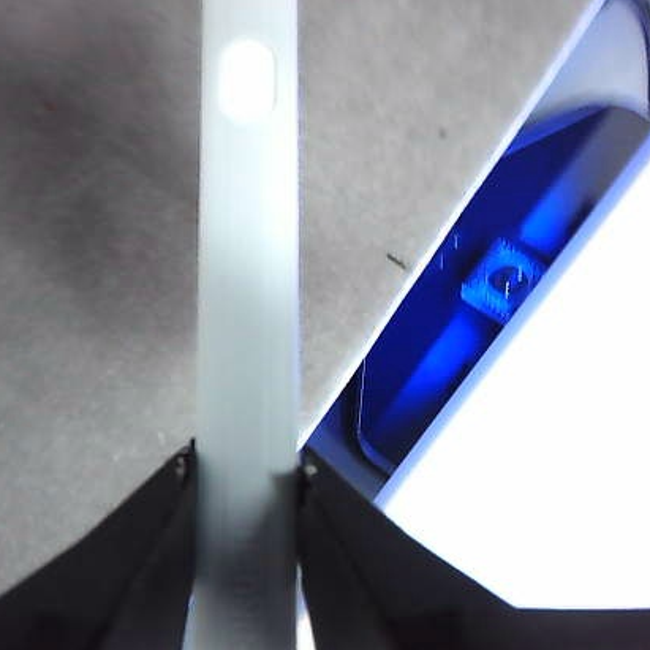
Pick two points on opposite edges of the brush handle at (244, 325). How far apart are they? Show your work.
Physical size ≈ 1.6 cm
Opposite edges: (198, 325), (298, 325)
Size in pixels = 298 - 198 = 100 px
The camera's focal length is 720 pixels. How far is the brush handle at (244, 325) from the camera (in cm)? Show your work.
Depth = focal length × physical size / size in pixels = 720 × 1.6 / 100 = 11.5 cm
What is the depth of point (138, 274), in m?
0.267
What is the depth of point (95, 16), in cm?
26.4
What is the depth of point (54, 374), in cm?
27.1
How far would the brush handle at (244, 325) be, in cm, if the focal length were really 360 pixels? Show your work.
Depth = focal length × physical size / size in pixels = 360 × 1.6 / 100 = 5.8 cm
